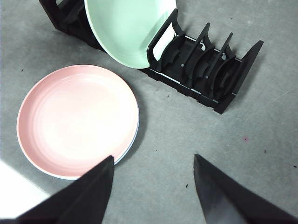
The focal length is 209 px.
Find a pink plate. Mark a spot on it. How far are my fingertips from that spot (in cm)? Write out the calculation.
Where the fingertips would meet: pixel (154, 161), depth ≈ 12.3 cm
Pink plate: pixel (76, 119), depth ≈ 38.4 cm
Forward = object depth - fingertip depth = 38.4 - 12.3 = 26.1 cm
Right of the fingertips ≈ -13.9 cm
Down from the fingertips ≈ -1.5 cm
Straight-line distance = √(forward² + right² + down²) = √(26.1² + (-13.9)² + (-1.5)²) = 29.6 cm
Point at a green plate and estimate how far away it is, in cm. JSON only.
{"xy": [128, 28], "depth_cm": 38.6}
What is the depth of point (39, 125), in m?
0.37
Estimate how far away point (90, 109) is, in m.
0.39
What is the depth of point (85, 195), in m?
0.08
